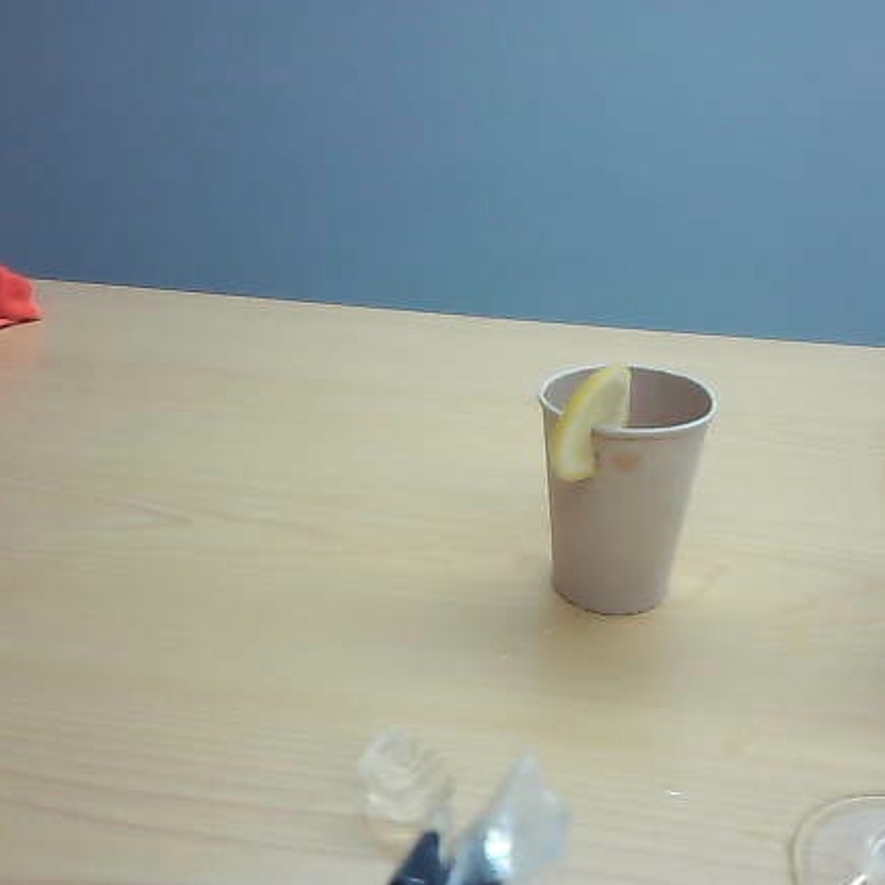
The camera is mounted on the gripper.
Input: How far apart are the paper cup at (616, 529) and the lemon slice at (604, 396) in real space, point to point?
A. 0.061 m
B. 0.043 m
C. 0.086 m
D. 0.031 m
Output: A
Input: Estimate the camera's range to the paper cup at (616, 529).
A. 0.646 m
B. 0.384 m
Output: B
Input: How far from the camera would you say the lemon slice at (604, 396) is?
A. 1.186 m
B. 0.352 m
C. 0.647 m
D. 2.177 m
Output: B
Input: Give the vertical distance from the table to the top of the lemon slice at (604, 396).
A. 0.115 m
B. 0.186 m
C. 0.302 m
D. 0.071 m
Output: A
